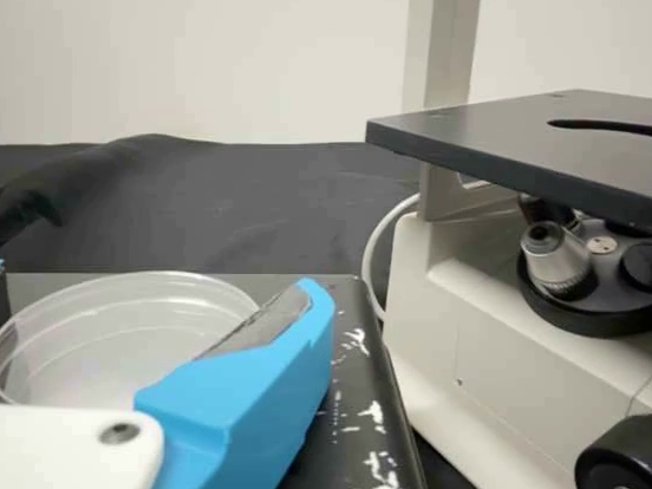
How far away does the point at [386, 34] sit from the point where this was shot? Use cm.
100.8 centimetres.
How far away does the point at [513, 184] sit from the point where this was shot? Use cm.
20.1 centimetres.
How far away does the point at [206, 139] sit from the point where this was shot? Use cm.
110.4 centimetres.
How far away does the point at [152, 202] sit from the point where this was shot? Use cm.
73.2 centimetres.
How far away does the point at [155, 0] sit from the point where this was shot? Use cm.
99.1 centimetres.
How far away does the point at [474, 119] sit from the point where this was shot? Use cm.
27.3 centimetres.
